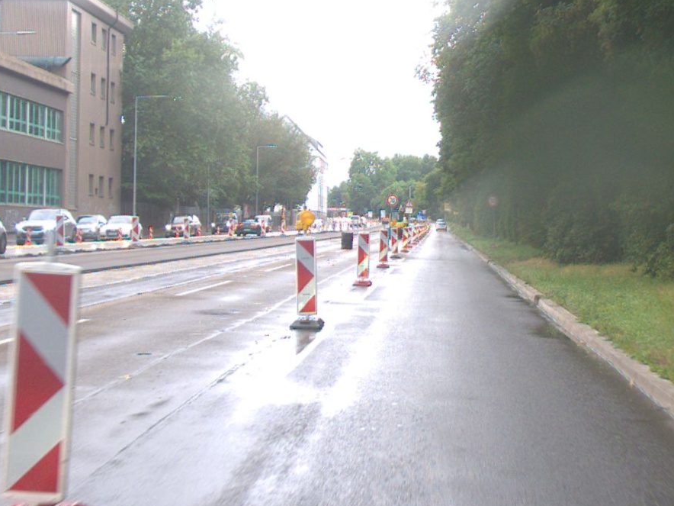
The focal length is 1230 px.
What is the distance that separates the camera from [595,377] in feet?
40.5

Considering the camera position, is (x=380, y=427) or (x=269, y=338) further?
(x=269, y=338)

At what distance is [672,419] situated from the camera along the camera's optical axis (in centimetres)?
992

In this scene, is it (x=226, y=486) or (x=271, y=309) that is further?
(x=271, y=309)

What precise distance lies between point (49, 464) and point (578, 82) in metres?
39.9

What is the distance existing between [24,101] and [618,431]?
74838 millimetres

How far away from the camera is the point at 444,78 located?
63.7 metres

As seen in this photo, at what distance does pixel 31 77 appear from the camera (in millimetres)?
80481

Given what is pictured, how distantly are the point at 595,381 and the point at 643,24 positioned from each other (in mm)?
11188

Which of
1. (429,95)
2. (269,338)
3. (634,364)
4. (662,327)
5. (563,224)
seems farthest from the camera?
(429,95)

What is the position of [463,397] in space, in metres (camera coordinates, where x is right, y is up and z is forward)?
(1.14, -1.24, 11.05)

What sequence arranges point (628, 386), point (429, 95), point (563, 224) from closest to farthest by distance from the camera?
1. point (628, 386)
2. point (563, 224)
3. point (429, 95)

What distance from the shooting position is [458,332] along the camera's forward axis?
17.7 m

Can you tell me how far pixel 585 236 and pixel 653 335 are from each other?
23.6 m

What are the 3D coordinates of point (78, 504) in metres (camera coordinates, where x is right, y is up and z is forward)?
(-1.21, -1.12, 5.98)

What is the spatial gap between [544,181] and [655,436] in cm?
3517

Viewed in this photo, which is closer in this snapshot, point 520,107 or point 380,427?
point 380,427

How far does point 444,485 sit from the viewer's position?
732 cm

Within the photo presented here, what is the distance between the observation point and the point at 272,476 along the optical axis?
7617 mm

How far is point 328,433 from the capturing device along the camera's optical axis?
9224 mm

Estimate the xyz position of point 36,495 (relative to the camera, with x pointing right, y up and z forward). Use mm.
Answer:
(-1413, -1091, 6045)

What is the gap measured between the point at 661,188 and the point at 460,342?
38.5ft

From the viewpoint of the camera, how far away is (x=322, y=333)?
1787cm
